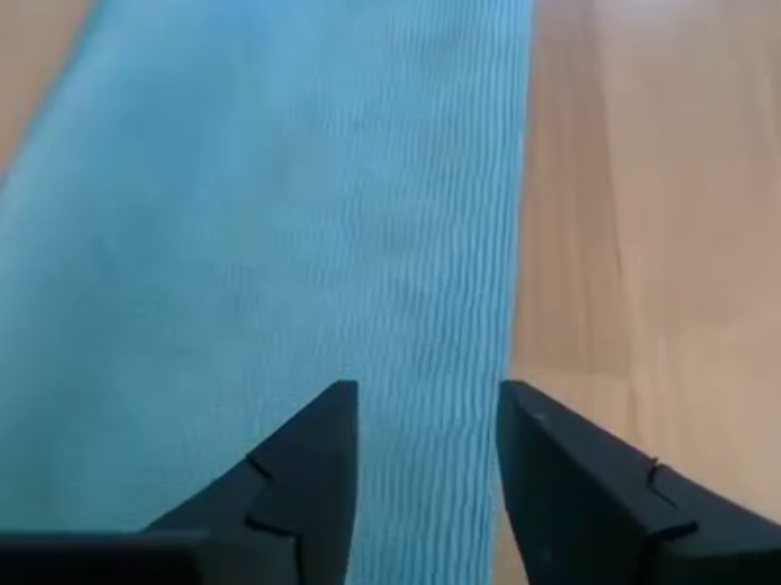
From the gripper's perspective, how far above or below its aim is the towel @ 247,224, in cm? up: 1.9
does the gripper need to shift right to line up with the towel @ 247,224 Nope
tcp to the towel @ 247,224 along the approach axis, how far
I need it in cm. 6.7
